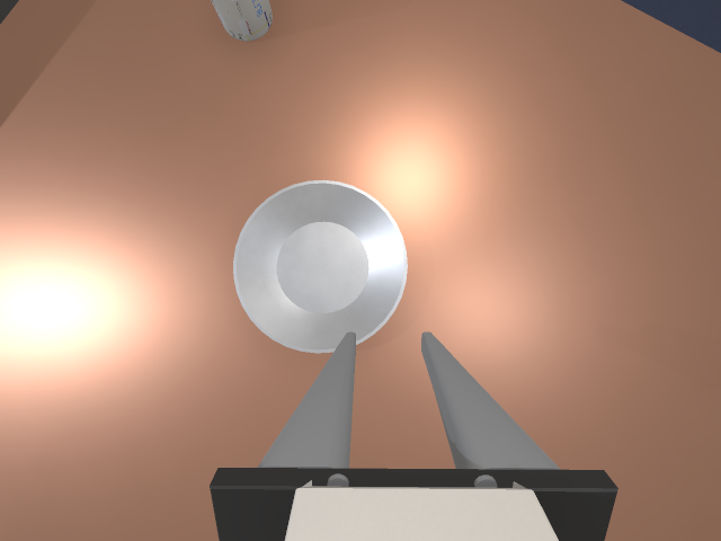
The depth of the spot at [53, 27] is 14.5 inches.
The distance between the camera and the spot at [463, 69] comes out to 14.4 inches.
Looking through the camera, the spot at [634, 28] is about 14.6 inches away.
